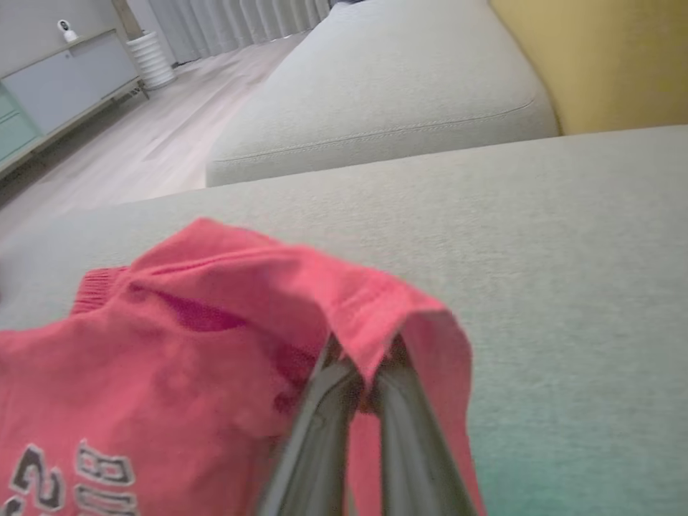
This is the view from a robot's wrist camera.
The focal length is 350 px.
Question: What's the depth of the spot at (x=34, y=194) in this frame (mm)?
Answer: 1875

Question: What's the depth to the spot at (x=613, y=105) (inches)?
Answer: 15.7

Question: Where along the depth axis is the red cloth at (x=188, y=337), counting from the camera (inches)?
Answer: 4.7

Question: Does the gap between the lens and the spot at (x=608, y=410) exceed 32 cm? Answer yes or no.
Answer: No

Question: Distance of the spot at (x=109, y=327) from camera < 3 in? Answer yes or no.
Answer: No

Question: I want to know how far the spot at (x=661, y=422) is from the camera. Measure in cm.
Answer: 12.4

